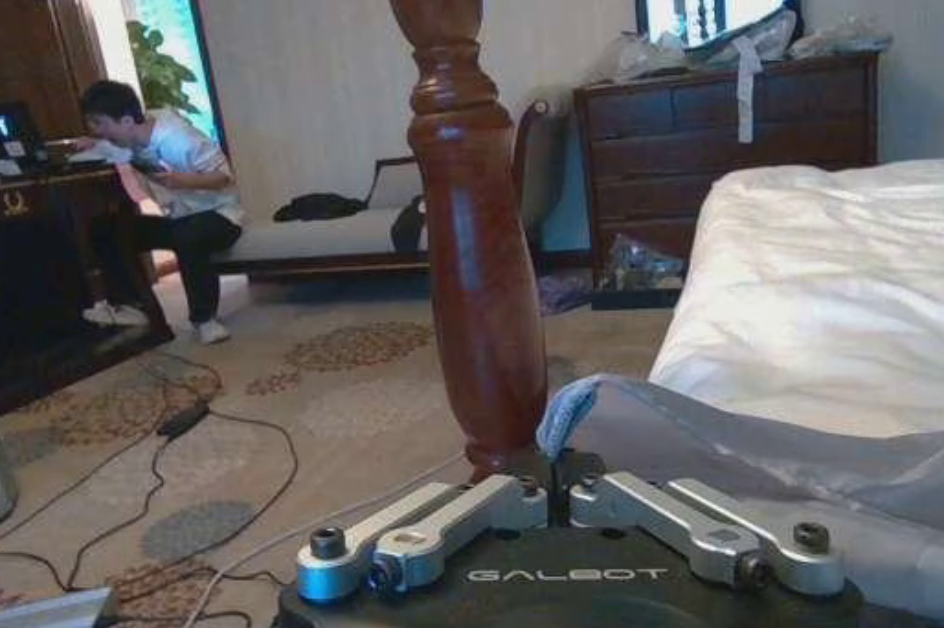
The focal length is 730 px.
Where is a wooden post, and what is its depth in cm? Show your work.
Pixel: (460, 129)
Edges: (421, 164), (510, 151)
Size in the image = √((510 − 421)² + (164 − 151)²) = 90 px
Actual size ≈ 7.8 cm
Distance = focal length × actual size ÷ size in the image = 730 × 7.8 ÷ 90 = 63.3 cm
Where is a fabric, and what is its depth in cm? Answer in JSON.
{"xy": [900, 298], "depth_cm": 62.6}
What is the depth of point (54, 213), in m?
2.737
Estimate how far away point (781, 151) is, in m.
2.889
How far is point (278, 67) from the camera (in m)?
3.935
